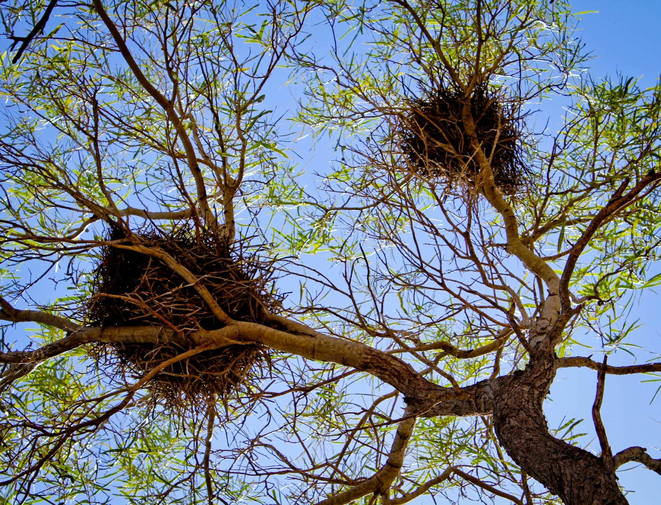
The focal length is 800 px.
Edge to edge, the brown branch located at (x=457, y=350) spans 3 cm.
